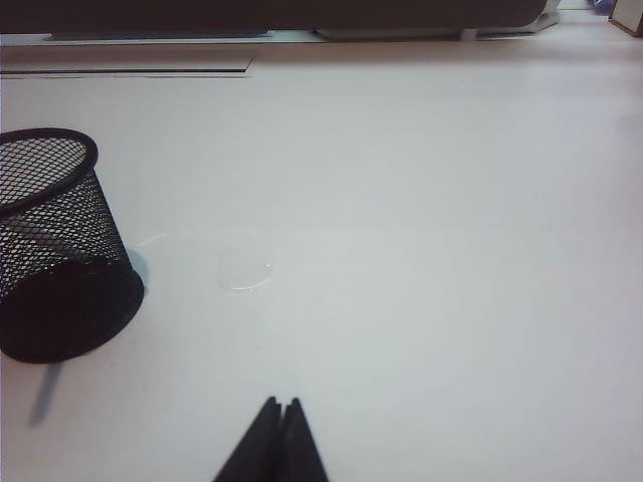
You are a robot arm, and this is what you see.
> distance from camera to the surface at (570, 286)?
Maybe 28.7 centimetres.
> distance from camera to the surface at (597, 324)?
Maybe 26.3 centimetres.
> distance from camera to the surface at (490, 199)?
Maybe 36.6 centimetres.
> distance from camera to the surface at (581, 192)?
Maybe 37.1 centimetres.
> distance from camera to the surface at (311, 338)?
Maybe 25.9 centimetres.
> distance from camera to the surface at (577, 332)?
Maybe 25.9 centimetres.
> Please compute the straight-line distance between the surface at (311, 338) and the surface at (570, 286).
They're about 16.5 centimetres apart.
